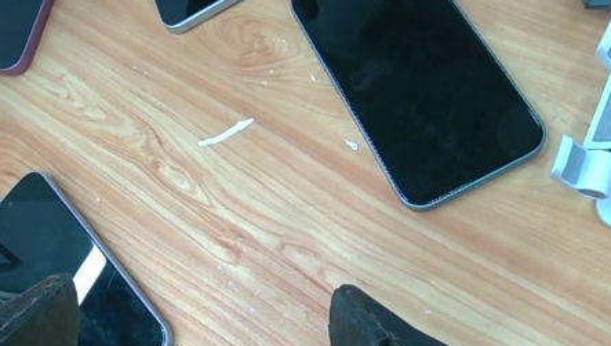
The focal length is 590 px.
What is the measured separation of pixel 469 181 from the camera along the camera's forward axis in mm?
284

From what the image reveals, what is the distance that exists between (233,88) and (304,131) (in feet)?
0.171

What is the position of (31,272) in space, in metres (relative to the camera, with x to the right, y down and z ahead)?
(-0.160, 0.057, 0.323)

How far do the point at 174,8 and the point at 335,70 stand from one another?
115mm

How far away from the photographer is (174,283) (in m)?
0.308

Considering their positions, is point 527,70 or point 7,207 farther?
point 7,207

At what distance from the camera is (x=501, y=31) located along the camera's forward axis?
0.314 m

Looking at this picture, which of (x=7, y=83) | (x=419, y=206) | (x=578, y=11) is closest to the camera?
(x=419, y=206)

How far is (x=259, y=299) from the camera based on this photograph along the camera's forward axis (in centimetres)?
29.4

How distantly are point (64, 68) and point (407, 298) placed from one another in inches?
10.37

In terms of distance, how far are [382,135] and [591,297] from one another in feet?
0.377

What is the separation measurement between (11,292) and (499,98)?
28.3cm

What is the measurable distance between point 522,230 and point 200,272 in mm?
156

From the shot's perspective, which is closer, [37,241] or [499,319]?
[499,319]

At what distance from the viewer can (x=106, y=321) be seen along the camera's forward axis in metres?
0.302

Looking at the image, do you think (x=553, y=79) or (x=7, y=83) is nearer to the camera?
(x=553, y=79)

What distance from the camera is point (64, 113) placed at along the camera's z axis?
367mm

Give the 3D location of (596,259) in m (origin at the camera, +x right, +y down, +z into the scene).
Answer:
(0.122, 0.037, 0.266)

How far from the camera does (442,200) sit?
0.935 ft

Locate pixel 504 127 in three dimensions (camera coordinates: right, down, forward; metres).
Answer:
(0.090, -0.020, 0.289)

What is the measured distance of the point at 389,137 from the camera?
301 millimetres

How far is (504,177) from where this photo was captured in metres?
0.287

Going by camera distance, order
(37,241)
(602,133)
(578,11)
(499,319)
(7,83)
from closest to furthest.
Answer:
(602,133), (499,319), (578,11), (37,241), (7,83)
